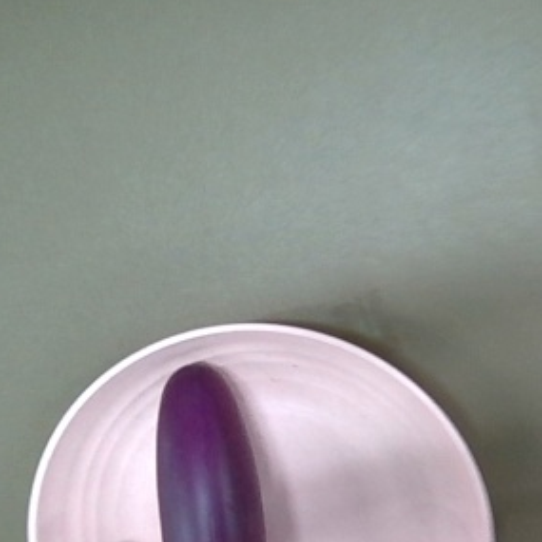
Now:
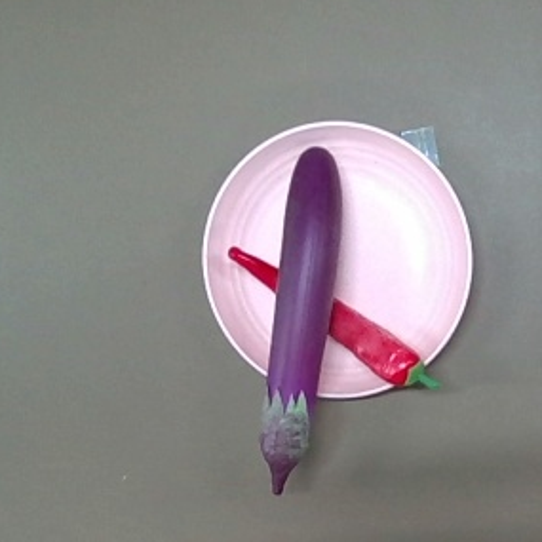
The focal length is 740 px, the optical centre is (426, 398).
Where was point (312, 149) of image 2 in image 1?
[187, 368]
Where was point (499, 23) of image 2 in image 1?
[460, 96]
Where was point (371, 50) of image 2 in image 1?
[250, 175]
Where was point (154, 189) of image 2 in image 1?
out of view
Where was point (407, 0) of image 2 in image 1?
[296, 80]
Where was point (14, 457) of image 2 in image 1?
out of view
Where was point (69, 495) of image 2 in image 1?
out of view
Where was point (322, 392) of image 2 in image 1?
out of view
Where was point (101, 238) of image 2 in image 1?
out of view
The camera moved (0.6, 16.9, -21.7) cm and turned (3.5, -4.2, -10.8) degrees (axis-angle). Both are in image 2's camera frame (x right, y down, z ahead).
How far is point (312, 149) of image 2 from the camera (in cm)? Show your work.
Same point in image 1: (187, 368)
Lens distortion: small
Without the rotation = (187, 368) rotated by (-3.5, 4.2, 10.8) degrees = (251, 375)
Parallax in y = 375 - 149 = 226 px
Pixels from centre = 375 - 398 = -23 px
Depth = (focal length * move down - pixels from centre * move ahead) / parallax = (740 * 16.9 - (-23) * (-21.7)) / 226 = (12506 - 499.1) / 226 = 12006.9 / 226 = 53.1 cm
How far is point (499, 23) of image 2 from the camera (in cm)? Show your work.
Same point in image 1: (460, 96)
Lens distortion: small
Without the rotation = (460, 96) rotated by (-3.5, 4.2, 10.8) degrees = (564, 161)
Parallax in y = 161 - 23 = 138 px
Pixels from centre = 161 - 398 = -237 px
Depth = (focal length * move down - pixels from centre * move ahead) / parallax = (740 * 16.9 - (-237) * (-21.7)) / 138 = (12506 - 5142.9) / 138 = 7363.1 / 138 = 53.4 cm
